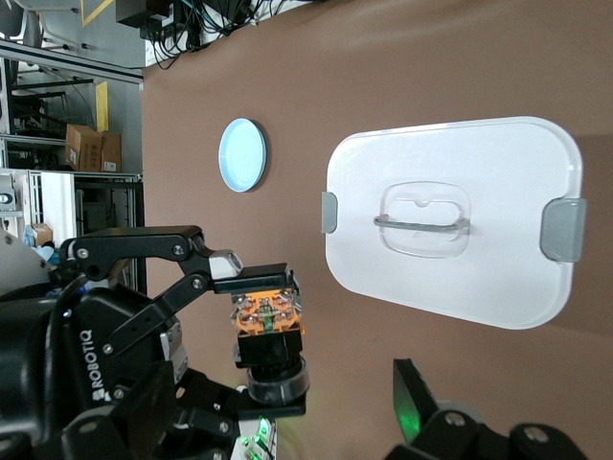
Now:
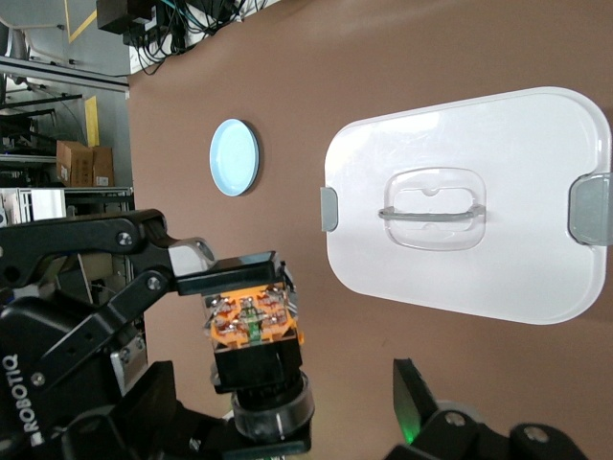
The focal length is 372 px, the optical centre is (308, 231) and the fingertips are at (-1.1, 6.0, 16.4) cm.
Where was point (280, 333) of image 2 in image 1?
[288, 325]
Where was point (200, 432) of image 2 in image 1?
[221, 398]
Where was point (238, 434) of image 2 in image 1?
[251, 399]
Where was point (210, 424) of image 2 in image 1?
[228, 392]
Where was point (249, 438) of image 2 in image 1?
[259, 402]
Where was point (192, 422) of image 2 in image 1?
[215, 389]
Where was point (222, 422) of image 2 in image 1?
[237, 392]
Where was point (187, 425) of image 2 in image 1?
[211, 391]
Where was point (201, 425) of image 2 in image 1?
[221, 392]
